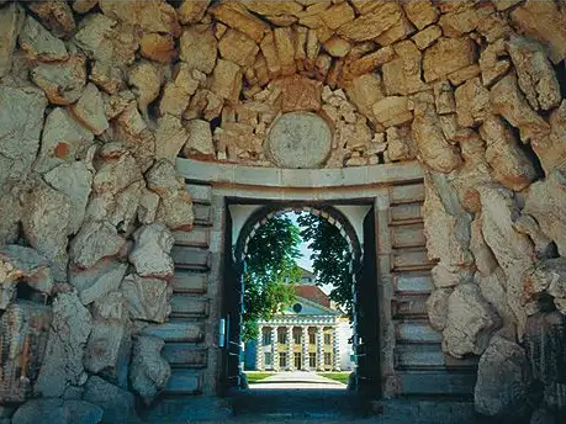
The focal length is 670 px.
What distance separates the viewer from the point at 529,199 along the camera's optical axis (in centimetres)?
854

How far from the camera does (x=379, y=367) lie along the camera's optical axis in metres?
9.90

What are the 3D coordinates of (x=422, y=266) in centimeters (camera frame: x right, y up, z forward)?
(205, -81, 982)

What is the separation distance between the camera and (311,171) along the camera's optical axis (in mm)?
10555

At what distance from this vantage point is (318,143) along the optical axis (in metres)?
10.7

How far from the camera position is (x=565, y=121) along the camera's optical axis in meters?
8.07

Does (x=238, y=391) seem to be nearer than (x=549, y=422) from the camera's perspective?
No

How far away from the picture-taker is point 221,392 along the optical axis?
9.74m

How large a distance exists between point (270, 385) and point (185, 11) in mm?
11477

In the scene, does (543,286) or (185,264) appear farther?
(185,264)

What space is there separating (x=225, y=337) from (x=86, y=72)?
4.23 m

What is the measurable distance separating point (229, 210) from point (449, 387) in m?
4.34

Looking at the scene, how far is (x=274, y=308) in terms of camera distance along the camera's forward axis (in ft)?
61.4

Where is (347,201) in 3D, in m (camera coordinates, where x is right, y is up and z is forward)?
(1.01, 0.17, 10.61)

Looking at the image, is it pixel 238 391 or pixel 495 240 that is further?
pixel 238 391

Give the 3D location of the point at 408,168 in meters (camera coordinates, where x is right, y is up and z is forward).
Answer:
(1.89, 0.66, 10.10)

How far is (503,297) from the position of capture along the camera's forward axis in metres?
8.75

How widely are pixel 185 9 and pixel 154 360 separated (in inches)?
190

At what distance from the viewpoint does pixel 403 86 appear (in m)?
9.97

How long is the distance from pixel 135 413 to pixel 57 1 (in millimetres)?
5309

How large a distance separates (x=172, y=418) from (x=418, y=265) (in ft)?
13.4
